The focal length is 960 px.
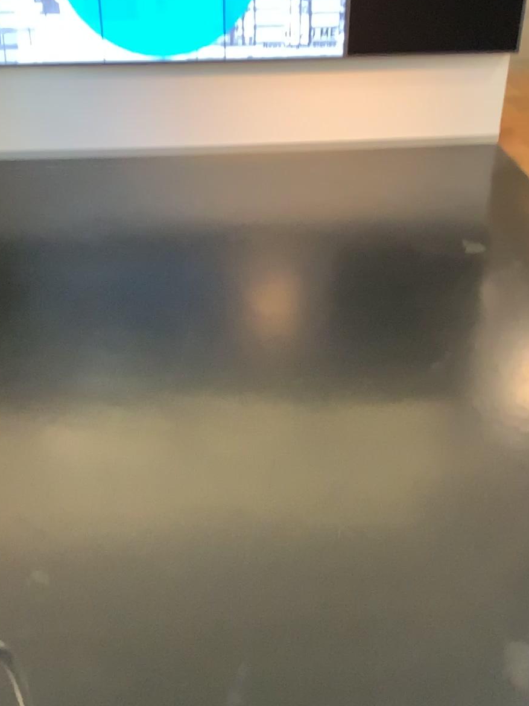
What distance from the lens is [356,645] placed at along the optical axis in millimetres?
3940

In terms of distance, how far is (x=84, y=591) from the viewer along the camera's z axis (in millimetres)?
4169

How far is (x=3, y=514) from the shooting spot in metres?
4.59

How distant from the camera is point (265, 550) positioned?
443cm

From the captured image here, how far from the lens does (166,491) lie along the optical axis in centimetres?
477

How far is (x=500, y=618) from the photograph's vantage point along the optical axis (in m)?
4.07

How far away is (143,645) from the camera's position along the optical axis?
12.9ft

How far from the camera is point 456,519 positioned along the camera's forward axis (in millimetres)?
4605
